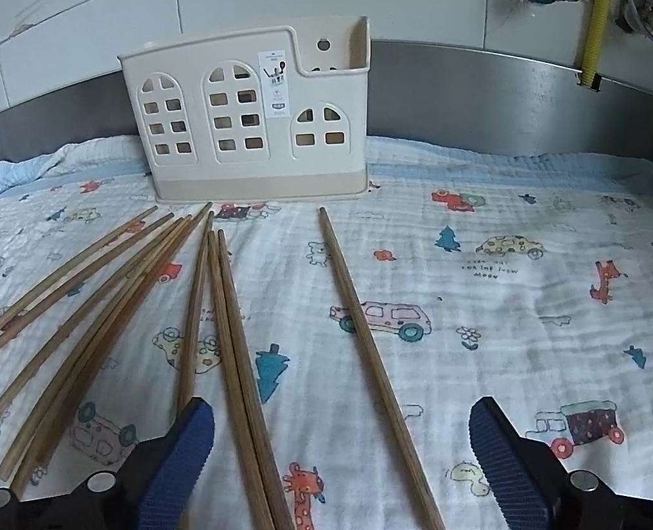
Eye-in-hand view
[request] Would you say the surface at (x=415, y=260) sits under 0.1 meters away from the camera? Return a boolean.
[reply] False
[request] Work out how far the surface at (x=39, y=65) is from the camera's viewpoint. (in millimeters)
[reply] Approx. 391 millimeters
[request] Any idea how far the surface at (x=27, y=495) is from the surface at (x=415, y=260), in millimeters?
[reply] Approx. 266 millimeters
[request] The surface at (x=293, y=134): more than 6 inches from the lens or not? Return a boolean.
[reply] True
